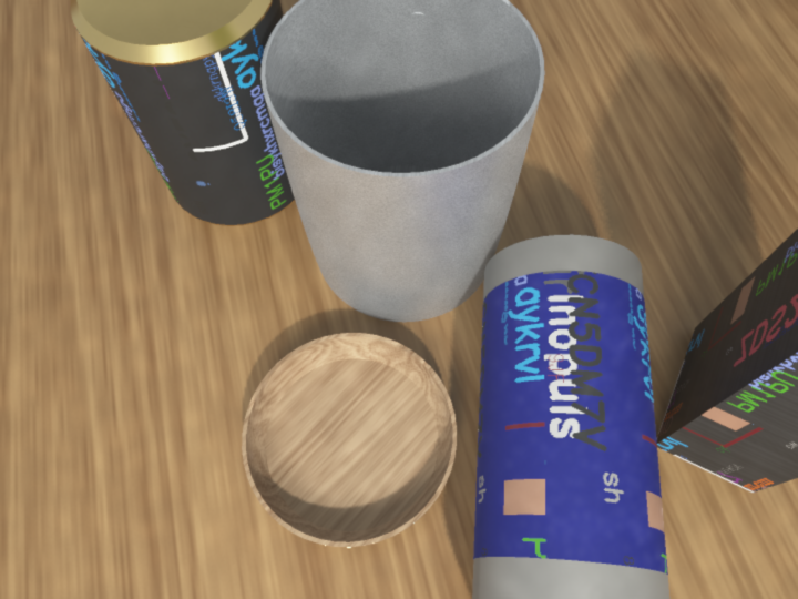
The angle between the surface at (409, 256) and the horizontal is 89°.
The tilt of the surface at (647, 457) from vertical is 45°.
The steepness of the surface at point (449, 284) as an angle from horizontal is 88°.
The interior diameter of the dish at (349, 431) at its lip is 0.082 meters.
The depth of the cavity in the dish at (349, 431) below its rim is 0.013 meters.
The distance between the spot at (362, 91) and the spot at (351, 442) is 0.149 meters.
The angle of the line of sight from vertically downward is 26°.
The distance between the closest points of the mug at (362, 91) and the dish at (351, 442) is 0.013 meters.
